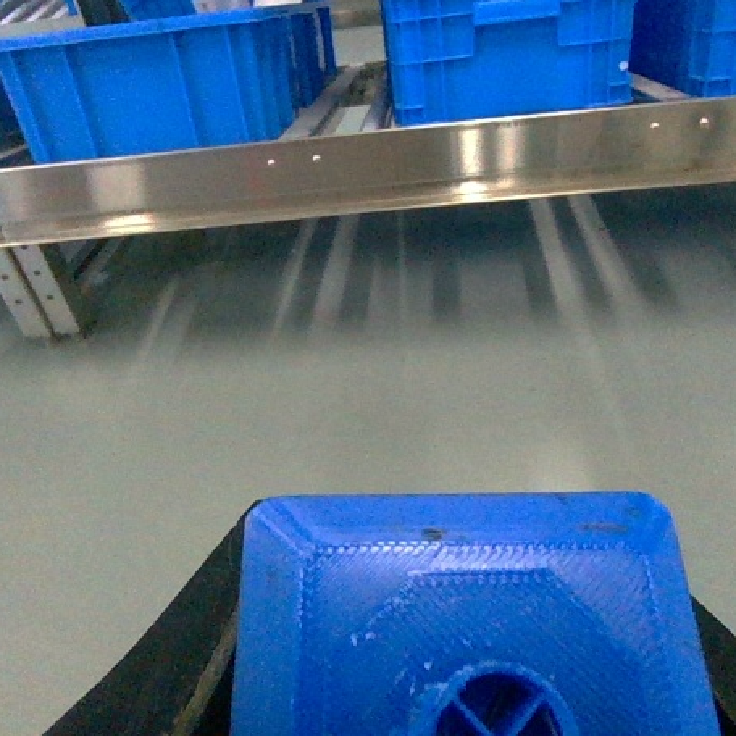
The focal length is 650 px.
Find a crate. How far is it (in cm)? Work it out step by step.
Position in the image: (522, 46)
Opposite edges: (390, 63), (630, 33)
Apparent size = √((630 - 390)² + (63 - 33)²) = 242 px
Actual size ≈ 30.8 cm
Depth = focal length × actual size / apparent size = 650 × 30.8 / 242 = 82.7 cm
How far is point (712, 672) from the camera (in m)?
0.07
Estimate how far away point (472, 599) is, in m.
0.06
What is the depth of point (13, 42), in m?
0.76
